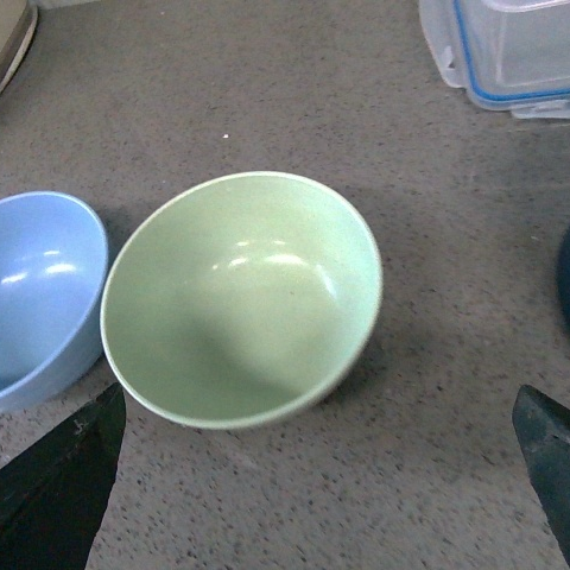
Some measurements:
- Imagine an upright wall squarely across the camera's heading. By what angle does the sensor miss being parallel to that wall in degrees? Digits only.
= 58
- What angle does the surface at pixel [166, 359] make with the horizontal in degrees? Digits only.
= 70
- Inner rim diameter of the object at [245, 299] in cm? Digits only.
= 12.7
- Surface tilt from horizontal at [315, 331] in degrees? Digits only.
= 3
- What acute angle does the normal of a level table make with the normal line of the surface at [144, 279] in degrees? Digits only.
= 65
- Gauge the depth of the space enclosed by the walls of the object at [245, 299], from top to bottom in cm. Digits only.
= 5.6
